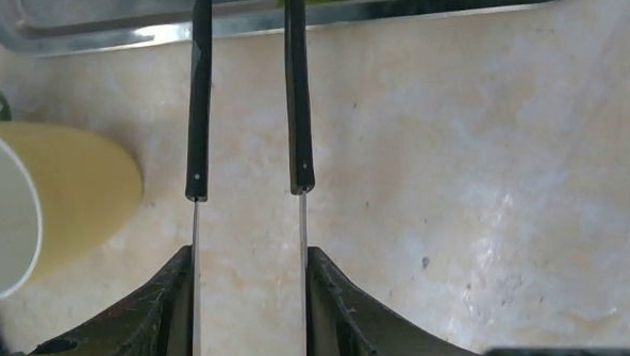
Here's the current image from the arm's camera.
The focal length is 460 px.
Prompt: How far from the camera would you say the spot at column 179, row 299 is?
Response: about 0.098 m

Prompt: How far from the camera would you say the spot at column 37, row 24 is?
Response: about 0.276 m

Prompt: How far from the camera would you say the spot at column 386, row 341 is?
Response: about 0.079 m

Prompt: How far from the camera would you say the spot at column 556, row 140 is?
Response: about 0.239 m

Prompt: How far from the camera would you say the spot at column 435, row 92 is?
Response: about 0.245 m

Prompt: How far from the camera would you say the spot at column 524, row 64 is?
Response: about 0.237 m

